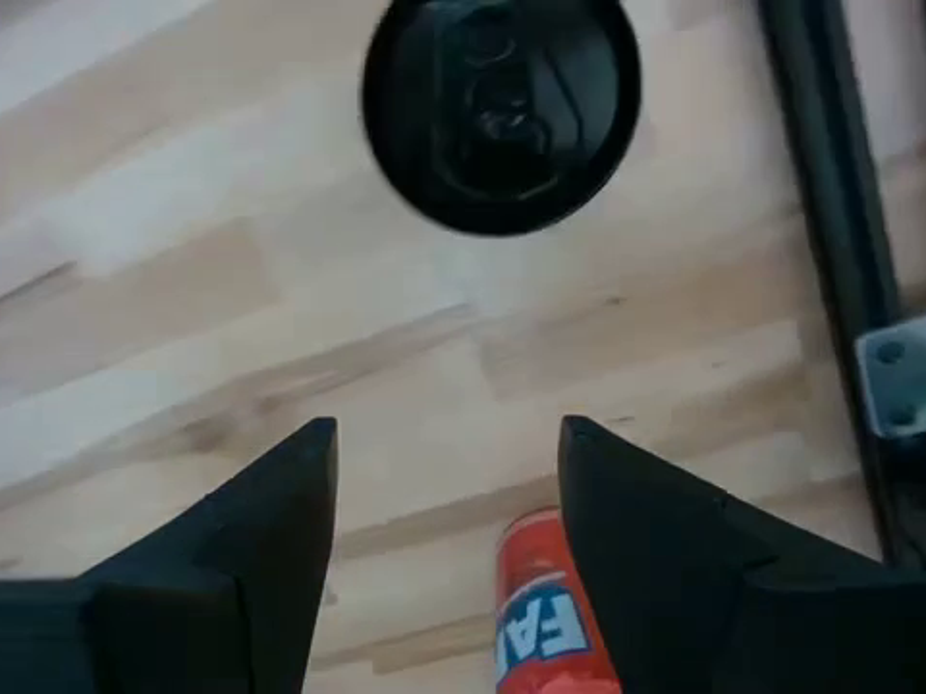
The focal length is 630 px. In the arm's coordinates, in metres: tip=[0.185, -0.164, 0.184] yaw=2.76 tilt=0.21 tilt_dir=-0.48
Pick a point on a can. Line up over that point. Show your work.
Can: pixel (550, 648)
Spot straight below the gripper: (504, 251)
Error right in the image ≈ 0.031 m
Error up in the image ≈ -0.134 m
Image right, in the arm's axes = (cos(yaw), sin(yaw)) = (cos(2.76), sin(2.76)) = (-0.928, 0.372)
Image up, in the arm's axes = (-sin(yaw), cos(yaw)) = (-0.372, -0.928)
Move = error right * image right + error up * image up = 0.031 * (-0.928, 0.372) + (-0.134) * (-0.372, -0.928) = (0.021, 0.136) m
New position = tip + move = (0.185, -0.164) + (0.021, 0.136) = (0.206, -0.028) m
Distance to move = sqrt(0.021^2 + 0.136^2) = 0.138 m
Already lined up (within 0.02 m)? 0.138 >= 0.02, so no
